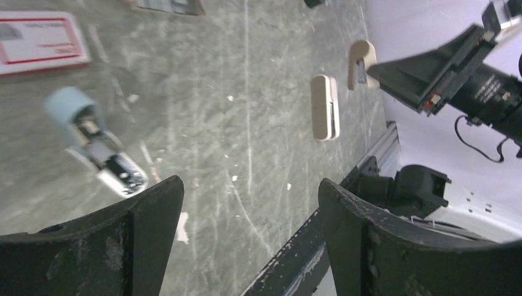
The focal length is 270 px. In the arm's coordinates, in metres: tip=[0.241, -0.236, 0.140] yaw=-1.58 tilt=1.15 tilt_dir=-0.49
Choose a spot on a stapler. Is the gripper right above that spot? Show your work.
Stapler: pixel (323, 84)
Where the gripper would land: (146, 173)
Gap right in the image ≈ 0.262 m
Gap up in the image ≈ 0.137 m
Image right, in the arm's axes = (cos(yaw), sin(yaw)) = (cos(-1.58), sin(-1.58)) = (-0.009, -1.000)
Image up, in the arm's axes = (-sin(yaw), cos(yaw)) = (1.000, -0.009)
Move = gap right · image right + gap up · image up = 0.262 · (-0.009, -1.000) + 0.137 · (1.000, -0.009) = (0.135, -0.263) m
New position = tip + move = (0.241, -0.236) + (0.135, -0.263) = (0.376, -0.499) m
Length of the move = √(0.135² + (-0.263)²) = 0.296 m
Lined up (within 0.02 m)? 0.296 ≥ 0.02, so no
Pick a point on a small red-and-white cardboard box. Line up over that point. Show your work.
Small red-and-white cardboard box: pixel (42, 40)
Where the gripper would land: (146, 173)
Gap right in the image ≈ -0.082 m
Gap up in the image ≈ 0.090 m
Image right, in the arm's axes = (cos(yaw), sin(yaw)) = (cos(-1.58), sin(-1.58)) = (-0.009, -1.000)
Image up, in the arm's axes = (-sin(yaw), cos(yaw)) = (1.000, -0.009)
Move = gap right · image right + gap up · image up = -0.082 · (-0.009, -1.000) + 0.090 · (1.000, -0.009) = (0.091, 0.081) m
New position = tip + move = (0.241, -0.236) + (0.091, 0.081) = (0.332, -0.155) m
Length of the move = √(0.091² + 0.081²) = 0.122 m
Lined up already (within 0.02 m)? 0.122 ≥ 0.02, so no
